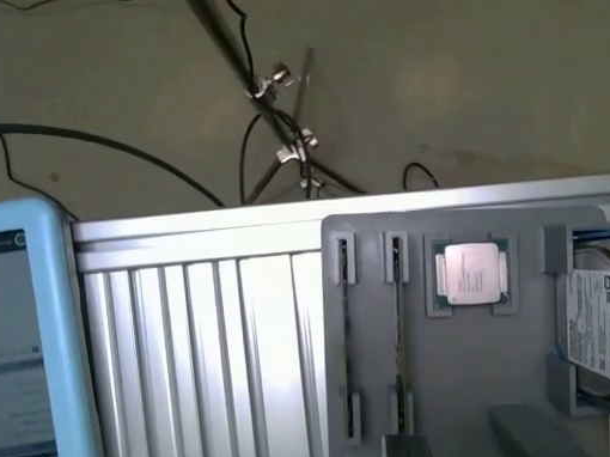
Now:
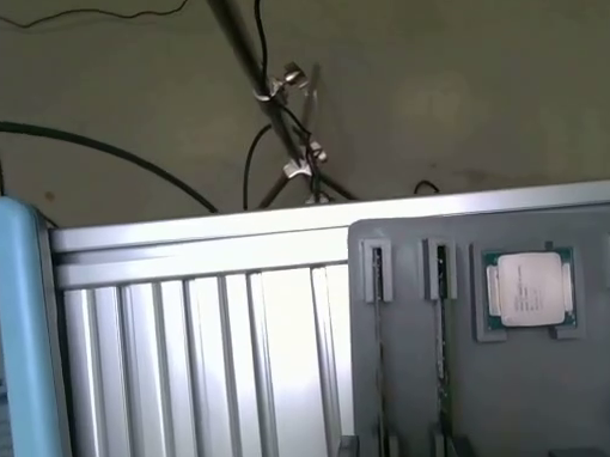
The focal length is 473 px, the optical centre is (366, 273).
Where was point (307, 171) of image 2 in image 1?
[299, 156]
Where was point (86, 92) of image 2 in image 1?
[86, 75]
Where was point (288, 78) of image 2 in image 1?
[276, 77]
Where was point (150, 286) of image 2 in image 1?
[155, 270]
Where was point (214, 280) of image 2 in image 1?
[209, 265]
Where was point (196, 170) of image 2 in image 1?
[195, 152]
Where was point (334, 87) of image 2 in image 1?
[327, 71]
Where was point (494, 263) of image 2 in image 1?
[442, 252]
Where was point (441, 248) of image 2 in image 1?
[396, 239]
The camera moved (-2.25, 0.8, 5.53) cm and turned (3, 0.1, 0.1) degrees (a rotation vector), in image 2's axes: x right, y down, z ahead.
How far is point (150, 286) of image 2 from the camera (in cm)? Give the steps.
Match in image 1: (155, 270)
Lens distortion: small
With the camera's turn undone = (155, 270) rotated by (-3, -0.1, -0.1) degrees = (154, 295)
Parallax in y = 295 - 286 = 9 px, too small to triangulate
Depth by eye ≈ 29.0 cm
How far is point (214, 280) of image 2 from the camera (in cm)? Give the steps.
Match in image 1: (209, 265)
Lens distortion: small
With the camera's turn undone = (209, 265) rotated by (-3, -0.1, -0.1) degrees = (208, 290)
Parallax in y = 290 - 280 = 10 px
Pixels from centre = 290 - 273 = 17 px
Depth = (focal length * move down - pixels from centre * move ahead) / parallax = (473 * 0.8 - 17 * 5.53) / 10 = (378.4 - 94.01) / 10 = 284.39 / 10 = 28.4 cm
